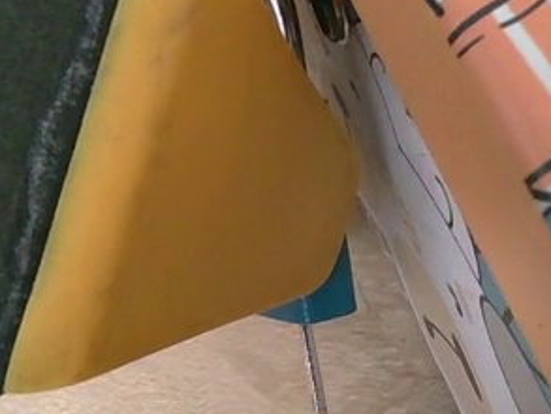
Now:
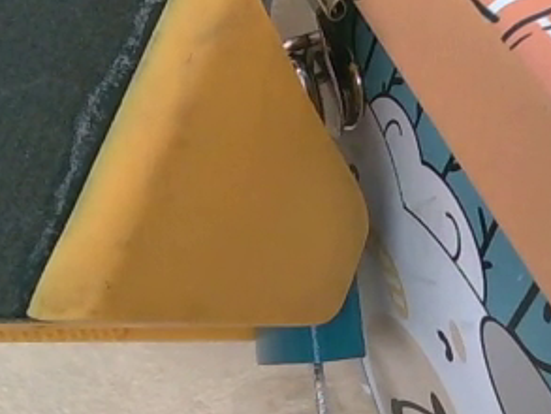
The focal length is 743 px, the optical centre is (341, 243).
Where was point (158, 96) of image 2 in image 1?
moved
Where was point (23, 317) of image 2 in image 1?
moved
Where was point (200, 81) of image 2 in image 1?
moved
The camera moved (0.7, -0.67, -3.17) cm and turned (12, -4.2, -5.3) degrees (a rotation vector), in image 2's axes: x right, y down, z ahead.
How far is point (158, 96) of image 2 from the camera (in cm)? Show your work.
In image 1: it moved, so can't triangulate
Depth: about 6.0 cm
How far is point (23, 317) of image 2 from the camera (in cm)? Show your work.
In image 1: it moved, so can't triangulate
Depth: about 5.4 cm
